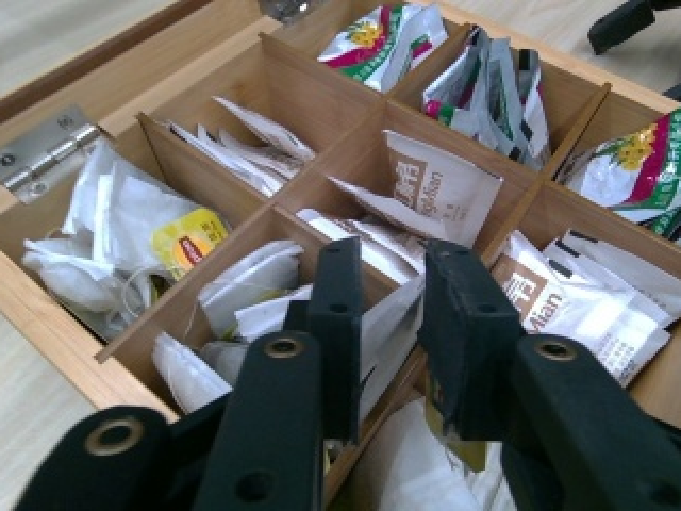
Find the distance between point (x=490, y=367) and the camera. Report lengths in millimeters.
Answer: It's roughly 78 millimeters from the lens.
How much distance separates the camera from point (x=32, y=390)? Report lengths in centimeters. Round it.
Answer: Roughly 20 centimeters.
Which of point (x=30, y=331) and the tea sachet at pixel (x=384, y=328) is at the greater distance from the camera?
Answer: My answer is point (x=30, y=331).
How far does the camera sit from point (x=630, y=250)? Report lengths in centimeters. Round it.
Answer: Estimated at 16 centimeters.
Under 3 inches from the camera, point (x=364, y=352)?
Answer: No
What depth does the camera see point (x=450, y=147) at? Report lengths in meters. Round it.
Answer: I'd say 0.18 meters.
